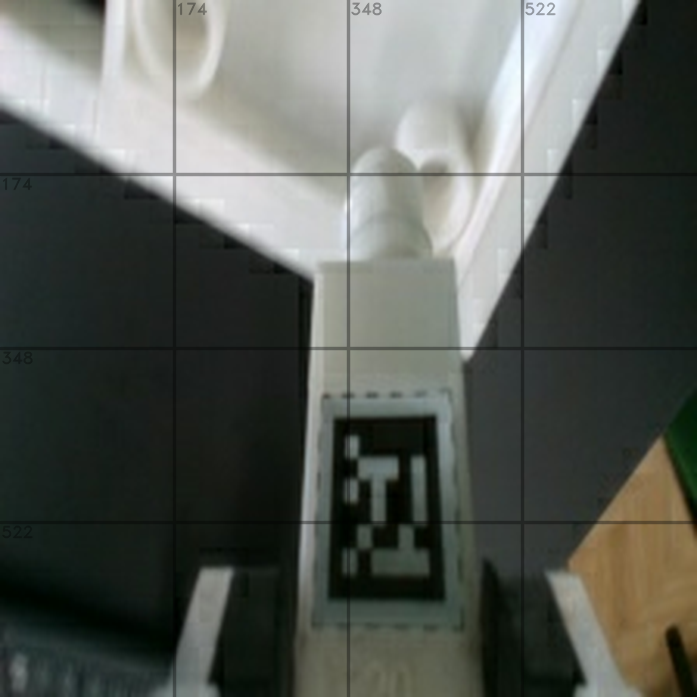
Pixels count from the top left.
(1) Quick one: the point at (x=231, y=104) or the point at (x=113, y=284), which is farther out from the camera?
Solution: The point at (x=113, y=284) is further away.
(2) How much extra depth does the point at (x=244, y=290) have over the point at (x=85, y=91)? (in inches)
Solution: 3.1 in more distance.
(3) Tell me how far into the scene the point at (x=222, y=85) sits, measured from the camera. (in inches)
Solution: The camera is 8.8 in from the point at (x=222, y=85).
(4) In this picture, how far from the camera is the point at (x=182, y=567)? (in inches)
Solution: Around 15.4 in.
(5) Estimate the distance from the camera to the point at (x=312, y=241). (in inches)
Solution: Its depth is about 9.1 in.
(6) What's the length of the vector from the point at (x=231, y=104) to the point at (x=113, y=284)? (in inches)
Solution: It's about 4.2 in.
